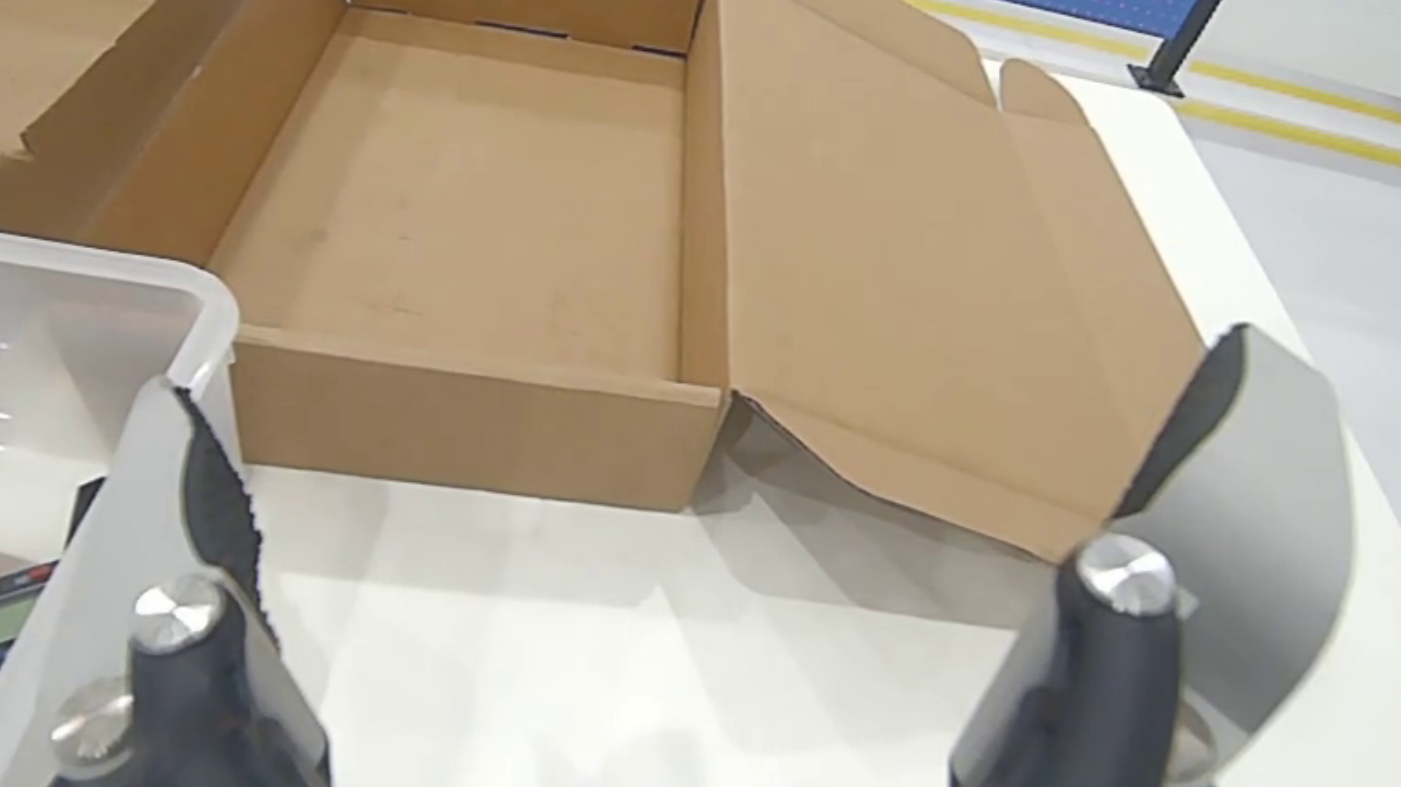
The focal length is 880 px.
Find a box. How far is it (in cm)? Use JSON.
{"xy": [518, 197], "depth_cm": 42.1}
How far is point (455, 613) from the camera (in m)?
0.28
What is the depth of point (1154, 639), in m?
0.07
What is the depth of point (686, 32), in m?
0.51
